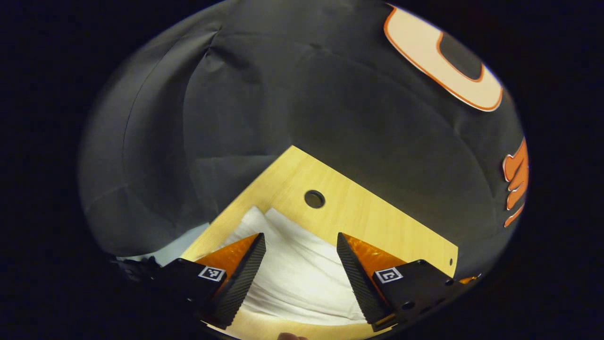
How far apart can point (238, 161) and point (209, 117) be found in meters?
0.134

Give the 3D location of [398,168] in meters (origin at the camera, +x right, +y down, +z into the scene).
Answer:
(0.172, -0.008, 0.230)

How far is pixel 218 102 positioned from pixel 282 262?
12.87 inches

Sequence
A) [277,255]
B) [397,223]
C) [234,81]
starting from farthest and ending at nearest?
1. [397,223]
2. [234,81]
3. [277,255]

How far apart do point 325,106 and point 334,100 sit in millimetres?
18

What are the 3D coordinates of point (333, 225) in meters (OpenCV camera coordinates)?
(0.054, 0.101, 0.236)

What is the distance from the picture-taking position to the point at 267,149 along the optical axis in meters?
0.326

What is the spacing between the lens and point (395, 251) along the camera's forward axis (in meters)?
0.226

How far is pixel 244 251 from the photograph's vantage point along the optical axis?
0.096 metres

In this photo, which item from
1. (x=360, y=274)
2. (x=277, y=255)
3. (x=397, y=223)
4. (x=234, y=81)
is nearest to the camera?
(x=360, y=274)

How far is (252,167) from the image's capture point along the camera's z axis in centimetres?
35.1

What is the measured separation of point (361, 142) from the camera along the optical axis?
9.20 inches

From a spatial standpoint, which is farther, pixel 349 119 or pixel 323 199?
pixel 323 199

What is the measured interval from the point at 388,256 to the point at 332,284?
12.6cm

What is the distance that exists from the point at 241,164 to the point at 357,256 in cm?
32.1

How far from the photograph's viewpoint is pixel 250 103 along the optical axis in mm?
236

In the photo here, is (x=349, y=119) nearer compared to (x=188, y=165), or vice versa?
(x=349, y=119)

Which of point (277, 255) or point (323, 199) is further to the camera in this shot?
point (323, 199)

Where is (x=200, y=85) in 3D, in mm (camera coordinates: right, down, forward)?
(-209, -205, 209)

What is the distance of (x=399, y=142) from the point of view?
0.198 meters

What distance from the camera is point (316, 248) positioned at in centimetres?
19.6

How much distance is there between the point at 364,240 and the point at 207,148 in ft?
1.240

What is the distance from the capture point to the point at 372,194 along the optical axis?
315 millimetres
